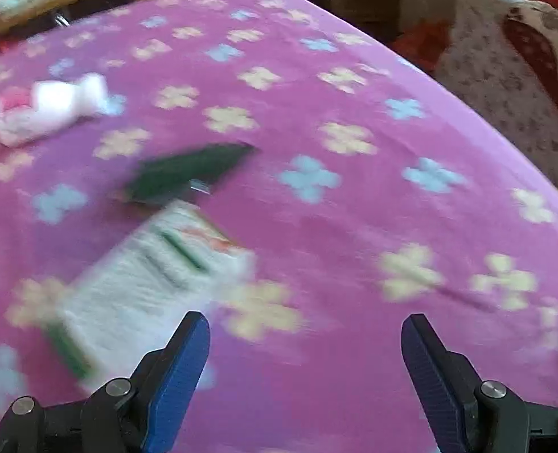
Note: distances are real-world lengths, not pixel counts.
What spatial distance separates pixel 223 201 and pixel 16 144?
23.8 centimetres

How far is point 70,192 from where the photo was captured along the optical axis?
23.1 cm

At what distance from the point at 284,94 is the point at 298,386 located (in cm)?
25.0

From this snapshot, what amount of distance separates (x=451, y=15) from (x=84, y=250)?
1.718 m

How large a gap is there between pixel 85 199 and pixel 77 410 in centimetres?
19.3

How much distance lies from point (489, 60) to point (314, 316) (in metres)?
0.905

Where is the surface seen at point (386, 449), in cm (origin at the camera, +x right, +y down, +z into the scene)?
(5.0, 10.7, 13.8)

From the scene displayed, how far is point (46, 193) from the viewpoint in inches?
9.04

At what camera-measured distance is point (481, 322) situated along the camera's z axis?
0.178 m

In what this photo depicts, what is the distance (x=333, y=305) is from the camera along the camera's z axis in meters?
0.185

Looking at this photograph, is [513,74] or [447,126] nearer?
[447,126]

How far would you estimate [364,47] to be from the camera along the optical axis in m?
0.393

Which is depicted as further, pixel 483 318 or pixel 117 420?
pixel 483 318

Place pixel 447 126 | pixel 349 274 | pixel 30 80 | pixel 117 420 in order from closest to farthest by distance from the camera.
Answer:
pixel 117 420, pixel 349 274, pixel 447 126, pixel 30 80

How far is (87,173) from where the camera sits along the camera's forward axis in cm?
24.3

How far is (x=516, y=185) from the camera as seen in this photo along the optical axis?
0.253 m

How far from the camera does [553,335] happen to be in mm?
169

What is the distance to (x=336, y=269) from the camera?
0.199 m

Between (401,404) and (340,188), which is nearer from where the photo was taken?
(401,404)

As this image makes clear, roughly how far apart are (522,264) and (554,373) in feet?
0.269

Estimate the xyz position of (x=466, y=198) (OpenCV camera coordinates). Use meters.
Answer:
(0.141, -0.022, 0.239)

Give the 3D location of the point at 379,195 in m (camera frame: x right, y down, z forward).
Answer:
(0.069, -0.022, 0.236)

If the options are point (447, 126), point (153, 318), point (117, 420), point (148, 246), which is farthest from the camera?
point (447, 126)
